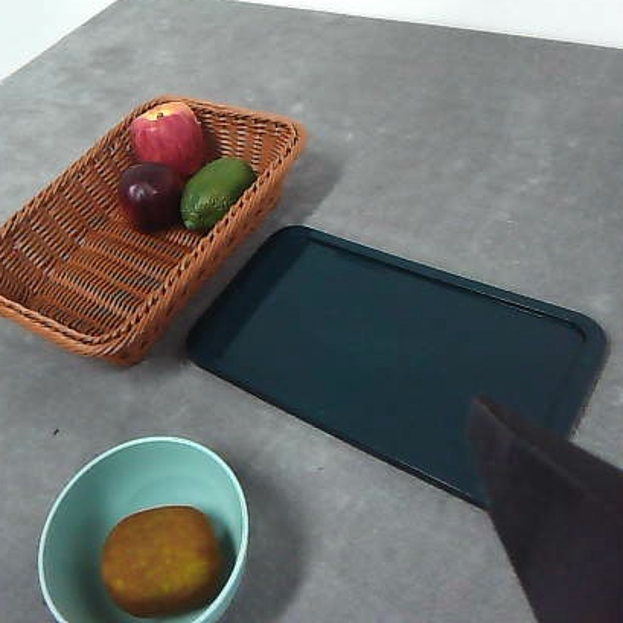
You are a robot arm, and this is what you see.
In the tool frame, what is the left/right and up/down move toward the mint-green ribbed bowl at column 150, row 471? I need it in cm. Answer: 4.2 cm left, 21.3 cm down.
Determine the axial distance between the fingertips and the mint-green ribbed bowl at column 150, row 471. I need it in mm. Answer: Roughly 253 mm.
